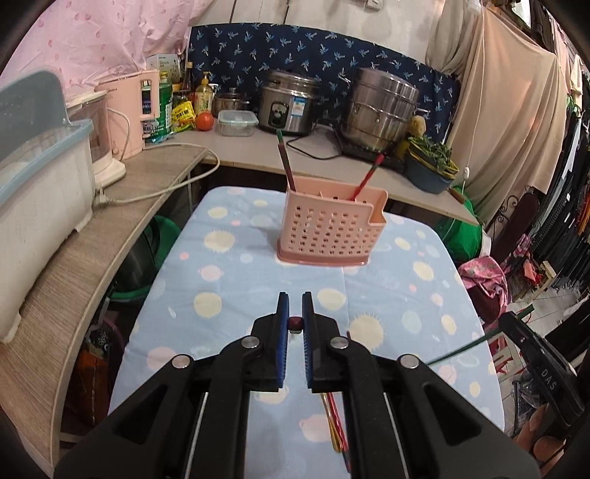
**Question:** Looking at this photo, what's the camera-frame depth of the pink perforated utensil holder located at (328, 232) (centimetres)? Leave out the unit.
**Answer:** 37.3

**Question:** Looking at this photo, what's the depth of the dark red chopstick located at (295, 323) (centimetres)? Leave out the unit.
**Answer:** 11.3

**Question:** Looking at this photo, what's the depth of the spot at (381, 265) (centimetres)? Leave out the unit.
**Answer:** 44.5

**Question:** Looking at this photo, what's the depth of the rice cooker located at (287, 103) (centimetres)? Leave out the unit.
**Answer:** 73.2

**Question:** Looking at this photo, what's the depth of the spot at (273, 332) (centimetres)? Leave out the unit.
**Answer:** 8.3

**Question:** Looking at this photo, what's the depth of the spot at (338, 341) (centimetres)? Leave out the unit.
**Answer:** 7.4

